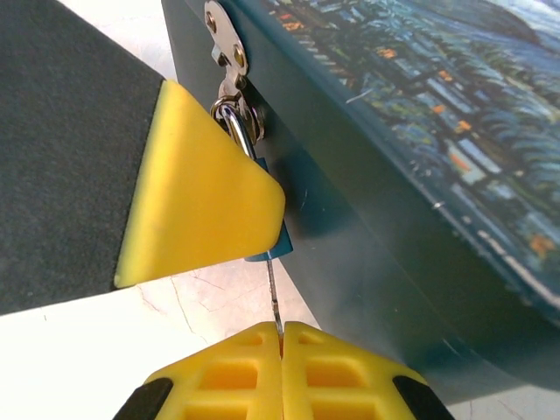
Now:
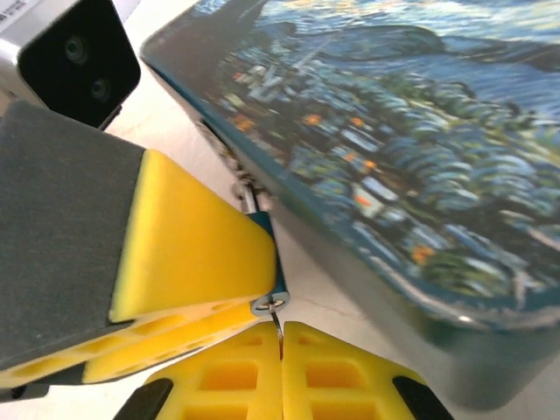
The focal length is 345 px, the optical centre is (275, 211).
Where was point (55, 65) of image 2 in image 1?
out of view
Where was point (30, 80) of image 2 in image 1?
out of view
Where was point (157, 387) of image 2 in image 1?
on the gripper
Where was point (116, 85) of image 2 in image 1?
out of view
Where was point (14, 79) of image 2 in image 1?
out of view
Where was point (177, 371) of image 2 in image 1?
on the gripper
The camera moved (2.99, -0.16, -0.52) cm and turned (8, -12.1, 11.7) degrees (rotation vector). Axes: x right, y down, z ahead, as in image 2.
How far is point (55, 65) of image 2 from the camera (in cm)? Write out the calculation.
Same point in image 1: out of view, so can't triangulate
Depth ≈ 11.3 cm
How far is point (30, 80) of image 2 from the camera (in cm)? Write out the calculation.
Same point in image 1: out of view, so can't triangulate
Depth ≈ 10.7 cm
